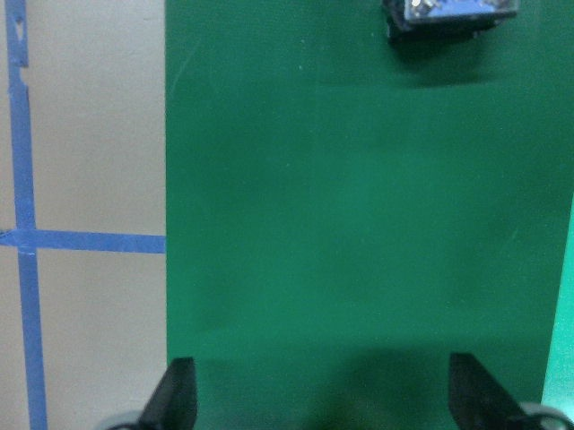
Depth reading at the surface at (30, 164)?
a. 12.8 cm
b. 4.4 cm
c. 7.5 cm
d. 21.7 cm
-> d
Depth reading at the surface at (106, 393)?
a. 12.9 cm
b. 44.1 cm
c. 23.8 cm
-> c
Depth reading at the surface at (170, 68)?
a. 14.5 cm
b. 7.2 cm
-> a
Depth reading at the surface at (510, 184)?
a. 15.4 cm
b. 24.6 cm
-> a
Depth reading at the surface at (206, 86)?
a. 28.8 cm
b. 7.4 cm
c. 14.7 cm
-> c
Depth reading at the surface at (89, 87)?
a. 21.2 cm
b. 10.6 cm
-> a
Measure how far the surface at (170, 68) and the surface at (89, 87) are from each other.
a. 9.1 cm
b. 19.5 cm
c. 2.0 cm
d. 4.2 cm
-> a
